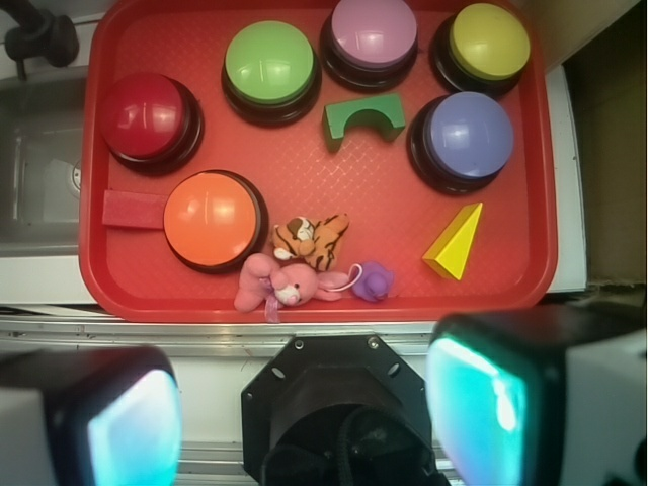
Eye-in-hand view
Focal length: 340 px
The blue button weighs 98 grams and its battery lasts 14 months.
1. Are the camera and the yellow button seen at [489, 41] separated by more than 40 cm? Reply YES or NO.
NO
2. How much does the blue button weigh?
98 grams
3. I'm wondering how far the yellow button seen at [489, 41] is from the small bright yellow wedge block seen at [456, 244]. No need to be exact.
Roughly 17 cm.
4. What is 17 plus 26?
17 plus 26 is 43.
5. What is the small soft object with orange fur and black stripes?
A plush tiger toy
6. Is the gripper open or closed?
The gripper is open.
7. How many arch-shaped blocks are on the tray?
One
